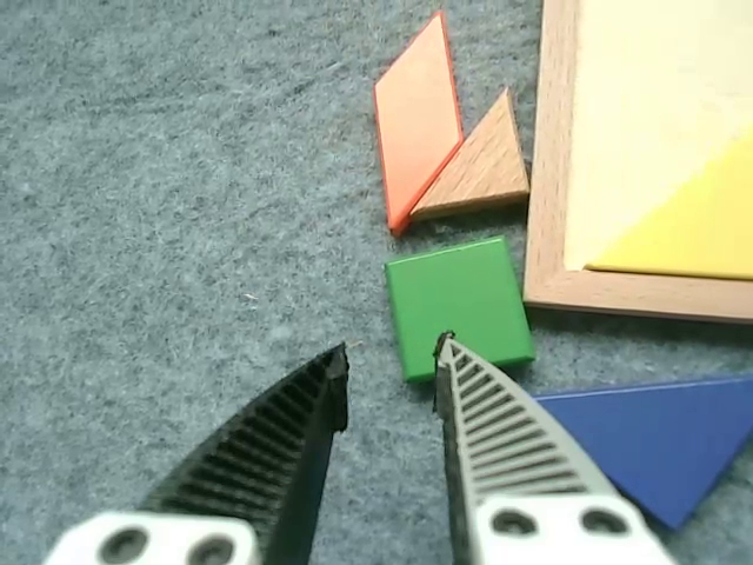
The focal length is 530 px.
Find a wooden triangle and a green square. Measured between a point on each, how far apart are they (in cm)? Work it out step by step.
Wooden triangle: pixel (482, 165), depth ≈ 15.3 cm
Green square: pixel (459, 306), depth ≈ 14.5 cm
Gap in the image plane ≈ 4.1 cm
Depth gap = 15.3 − 14.5 = 0.8 cm
Straight-line distance = √(gap in the image plane² + depth gap²) = √(4.1² + 0.8²) = 4.2 cm
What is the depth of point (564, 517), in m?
0.07
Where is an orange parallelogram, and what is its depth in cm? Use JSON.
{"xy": [418, 118], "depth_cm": 16.1}
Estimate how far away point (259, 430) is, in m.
0.10
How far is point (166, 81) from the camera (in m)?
0.20
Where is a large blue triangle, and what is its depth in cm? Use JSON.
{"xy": [647, 430], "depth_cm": 12.8}
